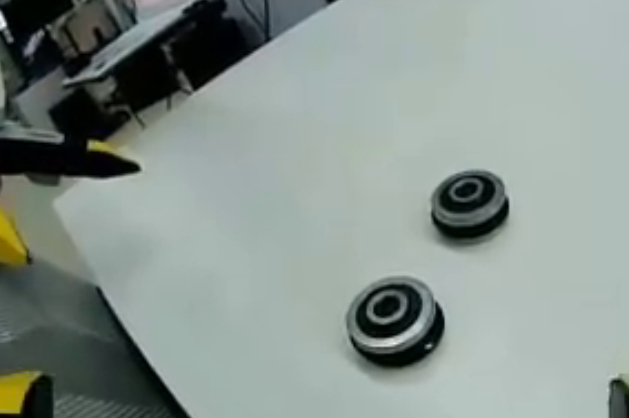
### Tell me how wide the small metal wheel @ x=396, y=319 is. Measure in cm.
4.0 centimetres

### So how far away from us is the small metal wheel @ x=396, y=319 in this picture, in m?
0.195 metres

